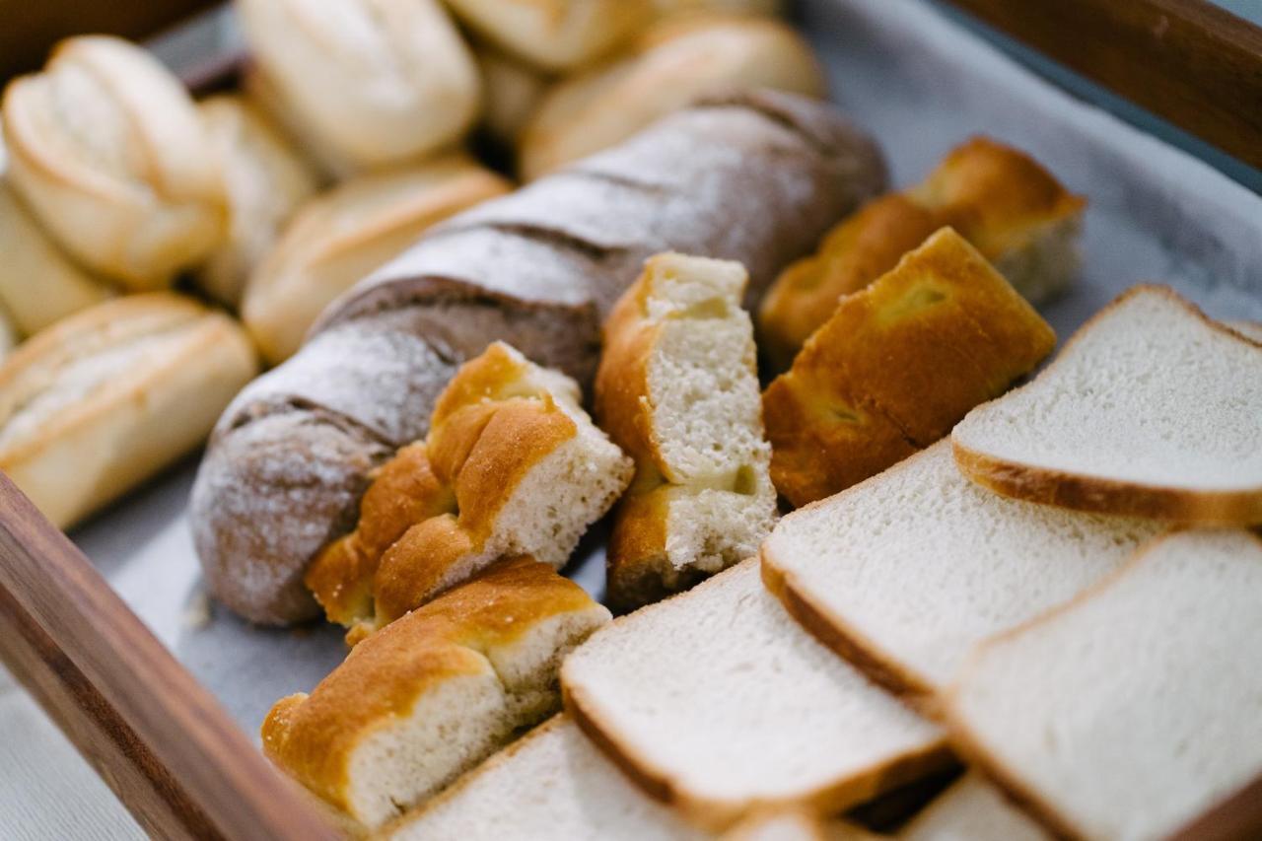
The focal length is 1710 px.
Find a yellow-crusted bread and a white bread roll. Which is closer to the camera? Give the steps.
Yellow-crusted bread: at (684, 428), depth ≈ 46.7 cm
White bread roll: at (663, 84), depth ≈ 59.5 cm
Comparison: 46.7 < 59.5
Closer: yellow-crusted bread
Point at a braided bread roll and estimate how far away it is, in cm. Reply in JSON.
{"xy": [510, 300], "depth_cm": 50.7}
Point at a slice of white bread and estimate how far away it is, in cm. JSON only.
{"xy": [933, 566], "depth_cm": 42.7}
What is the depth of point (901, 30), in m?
0.61
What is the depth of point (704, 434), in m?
0.47
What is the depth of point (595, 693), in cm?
41.9
